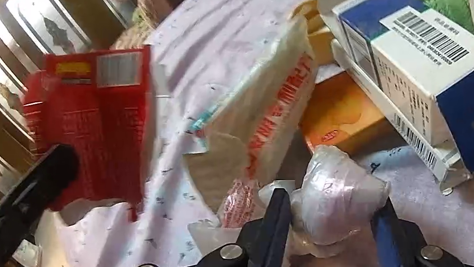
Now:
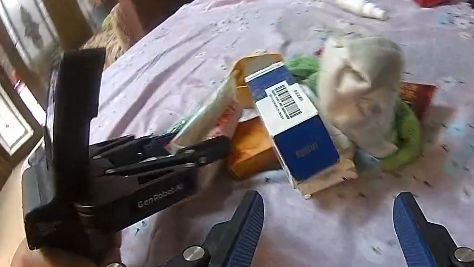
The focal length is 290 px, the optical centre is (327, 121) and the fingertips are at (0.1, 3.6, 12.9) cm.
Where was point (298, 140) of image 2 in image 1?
[473, 100]
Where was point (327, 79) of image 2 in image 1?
out of view
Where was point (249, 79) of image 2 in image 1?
[341, 12]
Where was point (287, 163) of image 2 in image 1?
[458, 141]
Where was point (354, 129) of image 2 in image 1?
out of view
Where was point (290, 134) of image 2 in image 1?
[462, 91]
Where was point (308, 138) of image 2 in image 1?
out of view
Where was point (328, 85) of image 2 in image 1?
out of view
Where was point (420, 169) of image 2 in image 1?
out of view
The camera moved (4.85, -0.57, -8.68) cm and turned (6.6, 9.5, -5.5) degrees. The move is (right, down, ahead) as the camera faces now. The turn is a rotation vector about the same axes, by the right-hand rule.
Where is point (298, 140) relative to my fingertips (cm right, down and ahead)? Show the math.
Same point in image 1: (473, 100)
Lens distortion: significant, but it mostly cancels in the depth
Without the rotation = (473, 100) rotated by (-6.6, -9.5, 5.5) degrees = (417, 145)
Shift in x = 417 - 298 = 119 px
Pixels from centre = 417 - 327 = 90 px
Depth = (focal length * move right - pixels from centre * move ahead) / shift = (290 * 4.85 - 90 * (-8.68)) / 119 = (1406.5 - (-781.2)) / 119 = 2187.7 / 119 = 18.4 cm
Right of the camera = (x - centre x) * depth / focal length = (298 - 327) * 18.4 / 290 = -1.8 cm
Down from the camera = (y - centre y) * depth / focal length = (140 - 121) * 18.4 / 290 = 1.2 cm
Offset = (right, down, depth) - fingertips = (-1.8, 1.2, 18.4) - (0.1, 3.6, 12.9) = (-1.9, -2.4, 5.5) cm
Between the fingers? no
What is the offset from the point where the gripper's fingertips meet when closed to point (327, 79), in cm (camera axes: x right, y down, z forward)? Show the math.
Same point in image 1: out of view, so can't triangulate
Depth by eye ~ 17.9 cm
Right of the camera = (x - centre x) * depth / focal length = (327 - 327) * 17.9 / 290 = 0.0 cm
Down from the camera = (y - centre y) * depth / focal length = (79 - 121) * 17.9 / 290 = -2.6 cm
Offset = (right, down, depth) - fingertips = (0.0, -2.6, 17.9) - (0.1, 3.6, 12.9) = (-0.1, -6.2, 5.0) cm
Between the fingers? no
